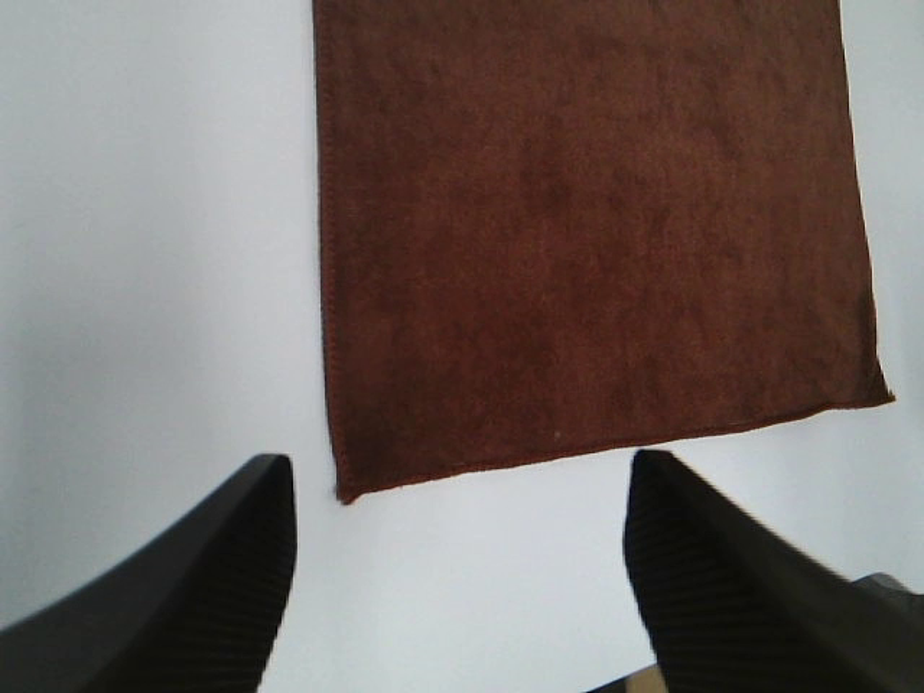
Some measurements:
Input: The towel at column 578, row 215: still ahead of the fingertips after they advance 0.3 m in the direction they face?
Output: No
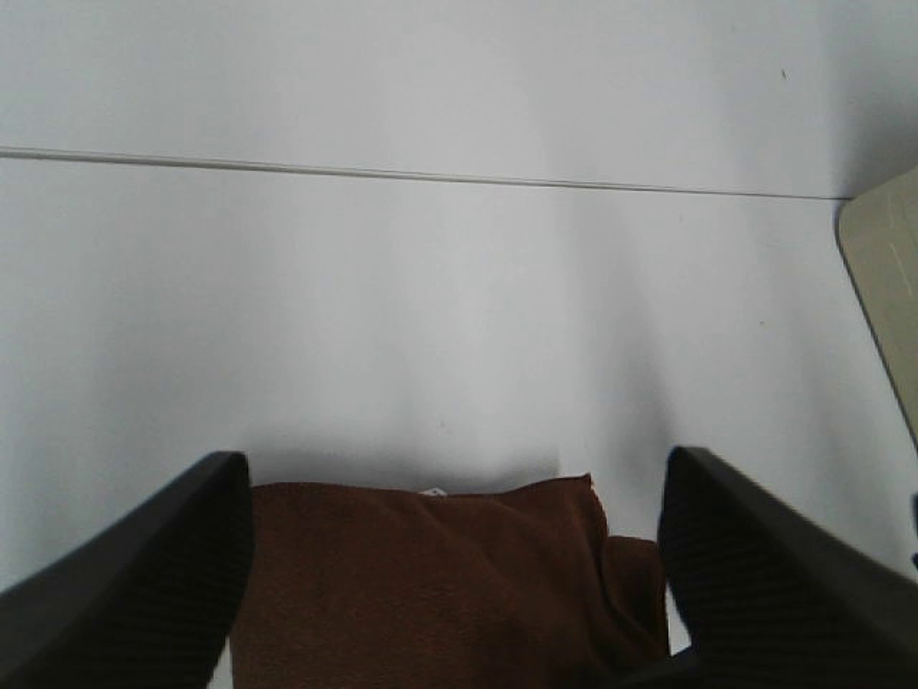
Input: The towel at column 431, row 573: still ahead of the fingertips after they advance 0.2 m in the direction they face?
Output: No
